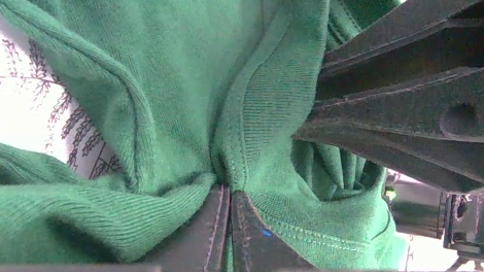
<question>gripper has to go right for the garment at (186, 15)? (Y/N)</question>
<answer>N</answer>
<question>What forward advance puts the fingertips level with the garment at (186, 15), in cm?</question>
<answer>3.3 cm</answer>
